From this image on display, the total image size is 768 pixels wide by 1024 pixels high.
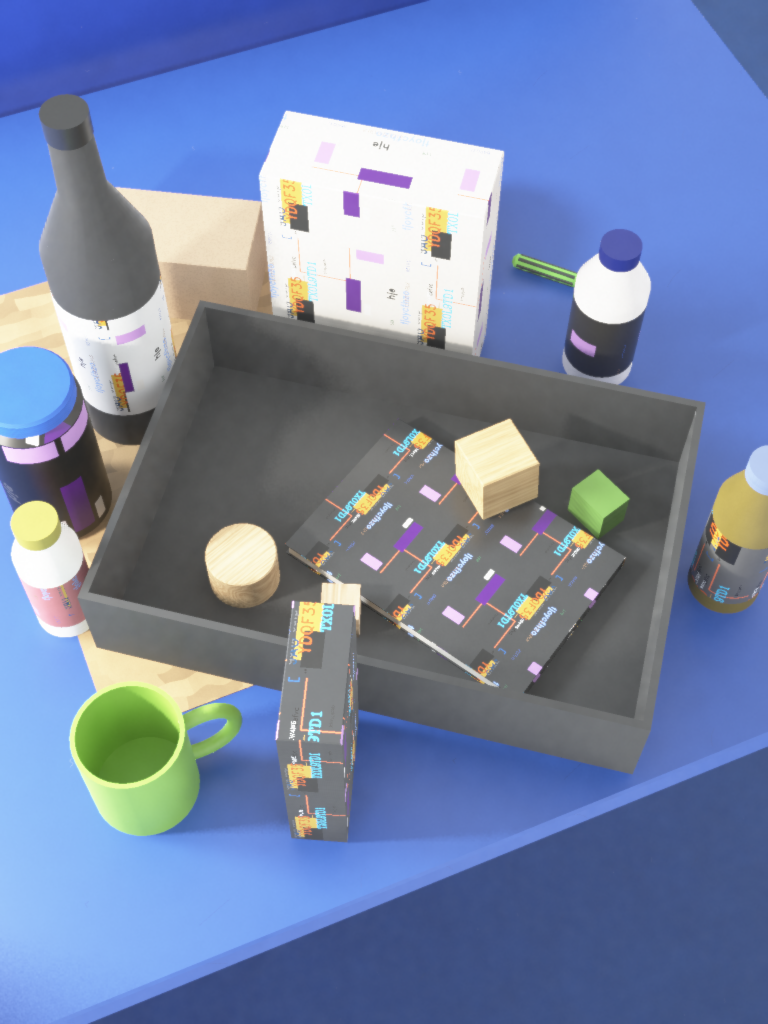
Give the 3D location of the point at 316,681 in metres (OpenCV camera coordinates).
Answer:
(-0.038, 0.096, 0.813)

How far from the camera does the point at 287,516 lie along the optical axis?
1.061 meters

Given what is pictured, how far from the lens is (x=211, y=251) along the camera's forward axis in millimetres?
1107

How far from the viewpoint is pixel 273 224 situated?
1.007m

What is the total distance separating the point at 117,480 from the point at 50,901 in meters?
0.318

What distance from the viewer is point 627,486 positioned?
42.36 inches

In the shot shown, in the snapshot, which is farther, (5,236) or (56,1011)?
(5,236)

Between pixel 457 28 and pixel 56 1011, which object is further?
pixel 457 28

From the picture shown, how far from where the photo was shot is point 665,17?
4.439 feet

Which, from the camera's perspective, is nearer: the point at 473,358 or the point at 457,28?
the point at 473,358

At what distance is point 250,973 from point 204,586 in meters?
0.938

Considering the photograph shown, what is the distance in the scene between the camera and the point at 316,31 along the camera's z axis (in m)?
1.395

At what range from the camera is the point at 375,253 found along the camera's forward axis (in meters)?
1.006

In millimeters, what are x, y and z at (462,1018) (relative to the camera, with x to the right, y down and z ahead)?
(97, 627, 1778)

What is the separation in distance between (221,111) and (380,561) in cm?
49.3

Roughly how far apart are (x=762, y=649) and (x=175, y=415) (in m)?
0.455

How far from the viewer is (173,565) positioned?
103.9cm
